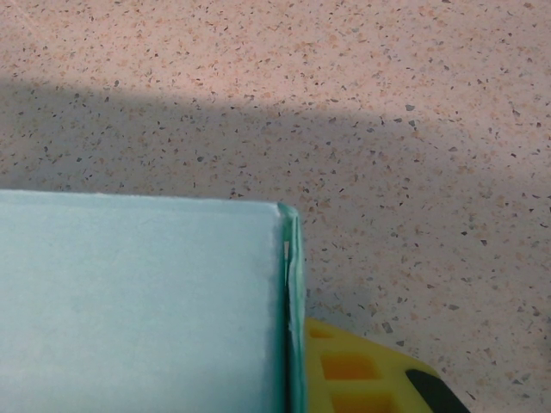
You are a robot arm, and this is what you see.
Relative to the camera, the point at (x=130, y=67) sits at a depth of 8.1 inches.
The estimated depth of the blue panel at (x=138, y=301) from the camera is 2.2 inches.
The point at (x=246, y=36) has a depth from the camera of 7.8 inches.
The point at (x=374, y=51) has a depth from the camera of 7.1 inches.
The point at (x=389, y=209) has a depth from the camera of 6.1 inches.
